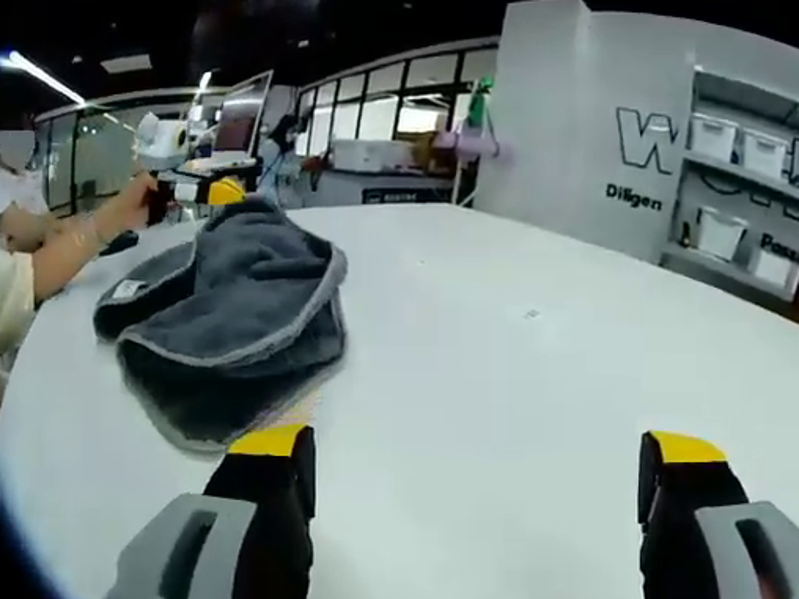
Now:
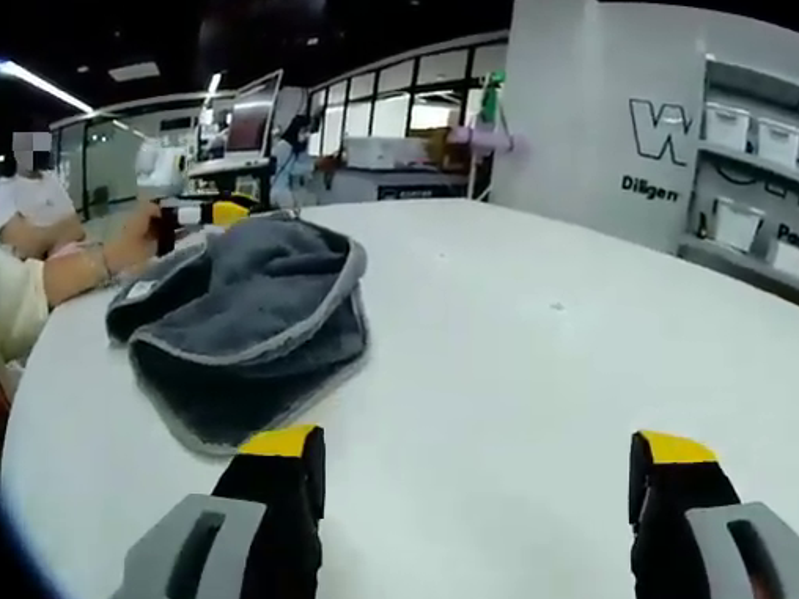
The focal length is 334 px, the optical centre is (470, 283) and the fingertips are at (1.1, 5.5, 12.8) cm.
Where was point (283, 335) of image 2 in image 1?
[266, 339]
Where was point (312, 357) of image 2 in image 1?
[292, 359]
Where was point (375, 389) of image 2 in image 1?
[357, 390]
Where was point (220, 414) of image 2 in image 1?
[205, 411]
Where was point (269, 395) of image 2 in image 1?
[252, 394]
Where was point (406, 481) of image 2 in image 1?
[386, 481]
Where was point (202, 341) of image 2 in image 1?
[187, 342]
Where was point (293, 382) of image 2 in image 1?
[274, 382]
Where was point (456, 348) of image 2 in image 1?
[434, 353]
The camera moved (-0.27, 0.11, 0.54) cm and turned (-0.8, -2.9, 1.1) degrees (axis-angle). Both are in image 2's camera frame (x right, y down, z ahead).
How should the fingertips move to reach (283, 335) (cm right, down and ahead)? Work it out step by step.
Match in image 1: (266, 339)
Lens distortion: too large to triangulate
Depth ≈ 14.5 cm
Right of the camera ≈ -9.3 cm
Down from the camera ≈ 2.6 cm
From the fingertips = (right, down, depth) - fingertips = (-9.3, 2.6, 14.5) - (1.1, 5.5, 12.8) = (-10.4, -2.9, 1.7) cm
Is that point where the fingertips would close? no
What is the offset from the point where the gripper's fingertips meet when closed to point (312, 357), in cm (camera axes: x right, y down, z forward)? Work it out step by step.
Match in image 1: (292, 359)
Lens distortion: too large to triangulate
Depth ≈ 19.9 cm
Right of the camera ≈ -10.5 cm
Down from the camera ≈ 4.9 cm
From the fingertips = (right, down, depth) - fingertips = (-10.5, 4.9, 19.9) - (1.1, 5.5, 12.8) = (-11.6, -0.6, 7.1) cm
Is that point where the fingertips would close? no
